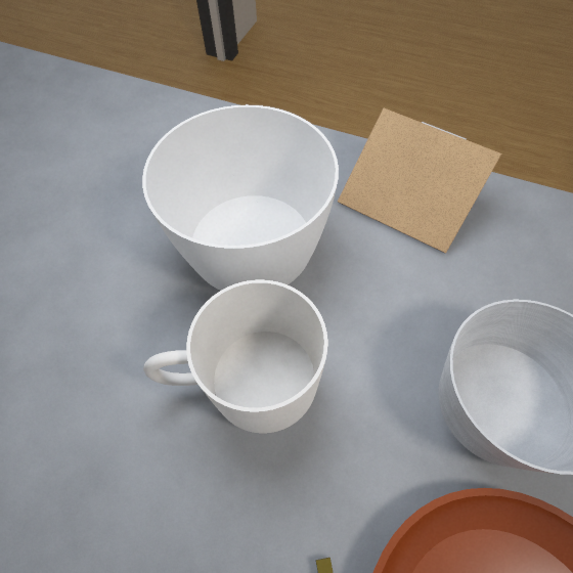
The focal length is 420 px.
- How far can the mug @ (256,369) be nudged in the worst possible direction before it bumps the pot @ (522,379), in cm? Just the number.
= 8.7
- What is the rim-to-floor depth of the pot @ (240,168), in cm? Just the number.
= 10.0
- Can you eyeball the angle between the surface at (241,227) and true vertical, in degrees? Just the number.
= 90
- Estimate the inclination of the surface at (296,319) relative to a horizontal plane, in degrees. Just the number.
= 88
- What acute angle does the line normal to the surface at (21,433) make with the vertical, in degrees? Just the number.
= 0
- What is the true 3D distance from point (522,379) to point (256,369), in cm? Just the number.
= 22.3
